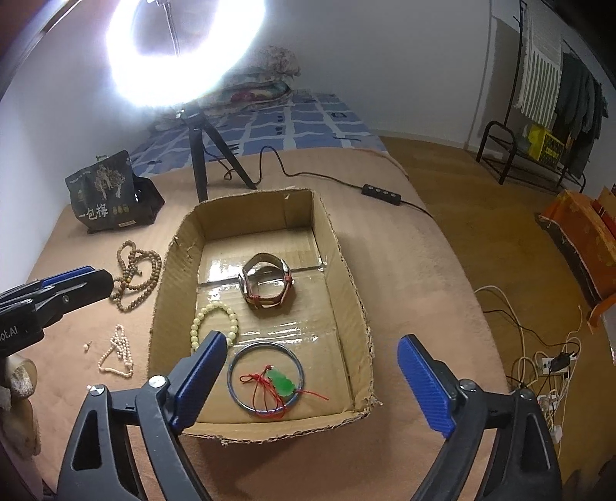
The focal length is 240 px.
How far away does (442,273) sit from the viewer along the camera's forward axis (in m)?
0.28

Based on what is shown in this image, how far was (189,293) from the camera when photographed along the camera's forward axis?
239 mm

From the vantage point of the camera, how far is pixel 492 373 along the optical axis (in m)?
0.19

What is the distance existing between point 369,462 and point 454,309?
195mm

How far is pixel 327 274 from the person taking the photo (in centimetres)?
25.5

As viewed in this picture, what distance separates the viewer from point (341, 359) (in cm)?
20.4

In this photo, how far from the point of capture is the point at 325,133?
0.63m

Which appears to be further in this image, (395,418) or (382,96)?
(382,96)

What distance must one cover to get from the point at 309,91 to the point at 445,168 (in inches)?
38.15

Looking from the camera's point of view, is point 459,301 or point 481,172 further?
point 481,172

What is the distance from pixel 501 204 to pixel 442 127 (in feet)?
2.68

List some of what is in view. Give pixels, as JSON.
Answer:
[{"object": "pale bead bracelet", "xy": [214, 322]}]

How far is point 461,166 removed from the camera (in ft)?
4.00

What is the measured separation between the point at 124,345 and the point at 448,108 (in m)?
2.05

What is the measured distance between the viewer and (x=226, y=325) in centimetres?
23.0

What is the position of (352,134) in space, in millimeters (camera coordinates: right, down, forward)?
(128, -397, 620)

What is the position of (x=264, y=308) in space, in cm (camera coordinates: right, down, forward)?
(-4.8, 4.3, 24.4)

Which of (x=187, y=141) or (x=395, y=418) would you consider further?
(x=187, y=141)
